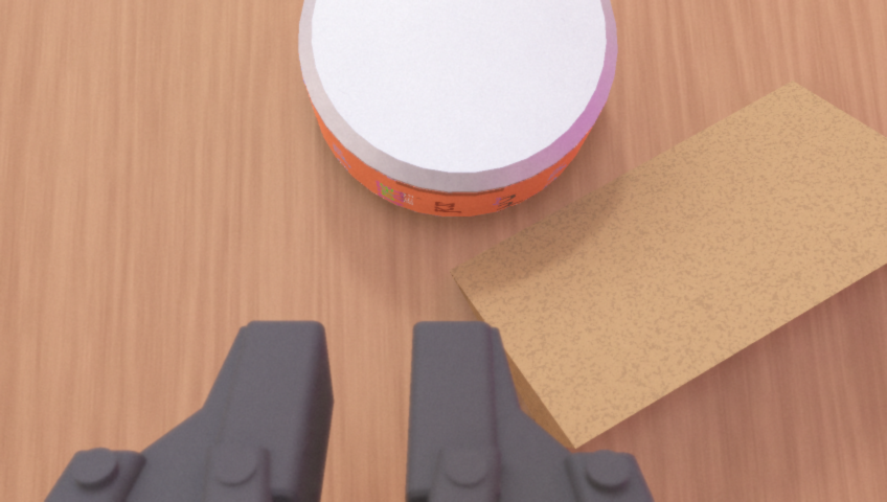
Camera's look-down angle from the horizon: 78°
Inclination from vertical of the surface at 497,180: 45°
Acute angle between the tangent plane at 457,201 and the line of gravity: 0°
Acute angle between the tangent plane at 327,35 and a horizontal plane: 0°
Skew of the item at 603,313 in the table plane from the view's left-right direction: 30°
